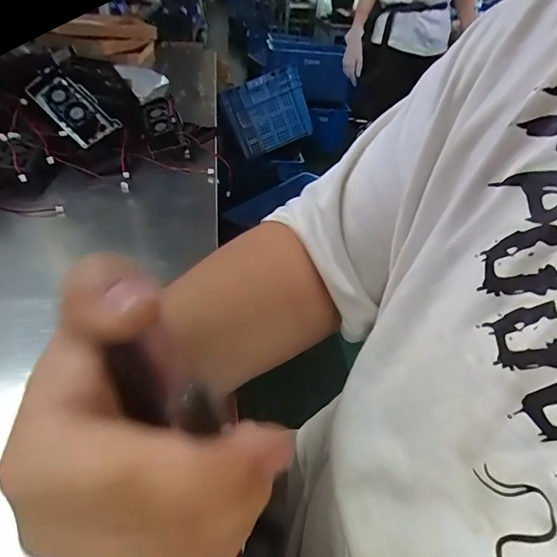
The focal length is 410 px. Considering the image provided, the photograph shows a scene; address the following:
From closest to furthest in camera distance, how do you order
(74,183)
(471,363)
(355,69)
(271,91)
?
1. (471,363)
2. (74,183)
3. (355,69)
4. (271,91)

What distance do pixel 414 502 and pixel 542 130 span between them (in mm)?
203

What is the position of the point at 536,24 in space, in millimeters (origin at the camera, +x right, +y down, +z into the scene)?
(123, -121, 198)

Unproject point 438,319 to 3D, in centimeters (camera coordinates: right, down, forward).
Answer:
(8.7, 2.3, 22.6)

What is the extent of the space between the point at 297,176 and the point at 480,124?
179.9cm

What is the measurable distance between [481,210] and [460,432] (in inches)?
4.46

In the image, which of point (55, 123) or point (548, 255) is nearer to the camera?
point (548, 255)

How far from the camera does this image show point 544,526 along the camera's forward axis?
7.04 inches

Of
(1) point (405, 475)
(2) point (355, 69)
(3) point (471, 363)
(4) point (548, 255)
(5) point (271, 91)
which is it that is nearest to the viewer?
(4) point (548, 255)

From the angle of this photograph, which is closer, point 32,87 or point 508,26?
point 508,26

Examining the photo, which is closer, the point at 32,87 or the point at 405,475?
the point at 405,475

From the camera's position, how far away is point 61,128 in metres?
0.647

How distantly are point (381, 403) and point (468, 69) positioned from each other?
19.6 centimetres

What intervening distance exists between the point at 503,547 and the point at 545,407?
7.2cm

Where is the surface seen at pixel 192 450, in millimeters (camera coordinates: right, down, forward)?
(-22, 43, 104)

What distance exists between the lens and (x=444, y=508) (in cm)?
21.8

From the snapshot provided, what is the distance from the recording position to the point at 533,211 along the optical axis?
188 millimetres

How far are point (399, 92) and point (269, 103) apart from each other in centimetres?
55.6

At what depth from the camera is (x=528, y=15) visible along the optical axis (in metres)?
0.200

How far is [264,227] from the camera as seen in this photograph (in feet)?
1.127

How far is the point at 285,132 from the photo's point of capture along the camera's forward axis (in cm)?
196.7

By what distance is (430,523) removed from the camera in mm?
223

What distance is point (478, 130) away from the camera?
211 millimetres
